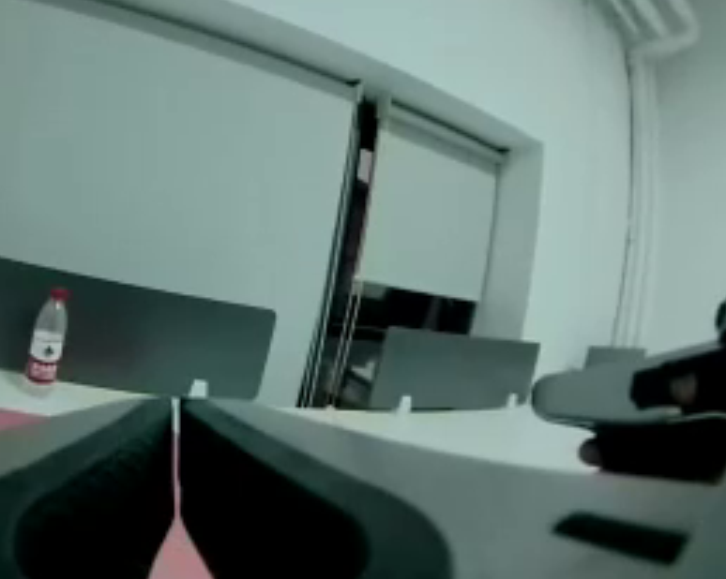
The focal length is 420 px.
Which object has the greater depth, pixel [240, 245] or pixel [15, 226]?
pixel [240, 245]

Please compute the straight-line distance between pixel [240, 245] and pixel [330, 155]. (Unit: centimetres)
43 centimetres

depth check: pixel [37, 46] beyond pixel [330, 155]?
no

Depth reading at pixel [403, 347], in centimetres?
132 centimetres

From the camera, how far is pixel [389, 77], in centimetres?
134 centimetres

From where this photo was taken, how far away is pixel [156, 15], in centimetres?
92 centimetres

